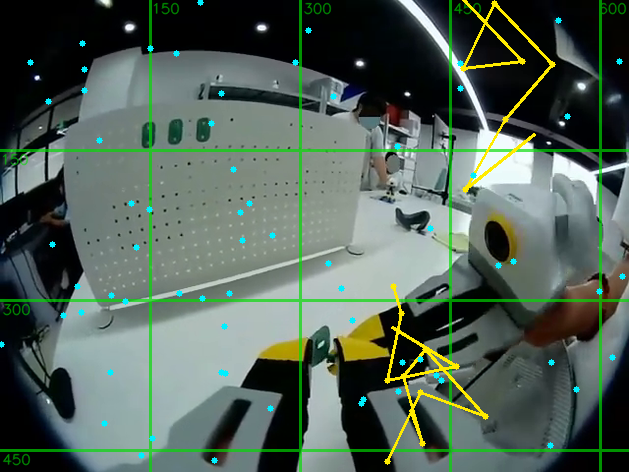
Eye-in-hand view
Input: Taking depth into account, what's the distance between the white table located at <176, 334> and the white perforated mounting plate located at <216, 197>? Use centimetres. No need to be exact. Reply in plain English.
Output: It comes to 26 cm.
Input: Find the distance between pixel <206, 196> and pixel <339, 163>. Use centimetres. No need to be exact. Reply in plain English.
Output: My estimate is 33 cm.
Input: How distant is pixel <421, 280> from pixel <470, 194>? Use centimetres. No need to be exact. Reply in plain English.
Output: Just about 371 cm.
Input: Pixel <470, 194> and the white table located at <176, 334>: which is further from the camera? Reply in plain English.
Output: Pixel <470, 194> is further.
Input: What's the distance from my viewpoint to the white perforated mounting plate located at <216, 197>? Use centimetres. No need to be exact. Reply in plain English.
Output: Estimated at 35 cm.
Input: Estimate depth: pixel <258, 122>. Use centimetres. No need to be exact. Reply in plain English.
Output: The depth is 34 cm.
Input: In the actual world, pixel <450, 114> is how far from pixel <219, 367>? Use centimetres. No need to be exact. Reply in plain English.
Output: The distance is about 609 cm.
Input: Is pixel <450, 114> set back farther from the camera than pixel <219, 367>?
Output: yes
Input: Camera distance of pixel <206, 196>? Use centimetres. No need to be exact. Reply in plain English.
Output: Roughly 34 cm from the viewpoint.
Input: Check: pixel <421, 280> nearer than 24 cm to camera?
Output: no
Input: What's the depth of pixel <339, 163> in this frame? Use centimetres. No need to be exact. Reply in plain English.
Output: Around 51 cm.
